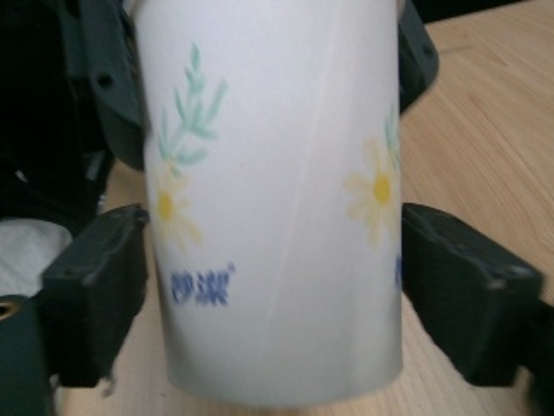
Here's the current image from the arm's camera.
Under 0.05 meters from the camera, point (108,35)? (Y/N)
N

Are the camera and point (494,170) more than 0.45 meters apart? (Y/N)
N

Check: point (340,370) nearer than 0.2 meters to camera? (Y/N)
Y

Please tell me the depth of point (175,156) as seen from the camera. [m]
Judging by eye, point (175,156) is 0.083 meters from the camera.

From the camera, how far is point (219,255) (m)?
Point (219,255) appears at a camera distance of 0.083 meters.

Please give distance of point (340,370) from point (494,170). [m]
From point (340,370) to point (494,170) it is 0.264 meters.

What's the range from the camera to point (80,342) (m)?
Relative to the camera, point (80,342) sits at a depth of 0.064 meters.

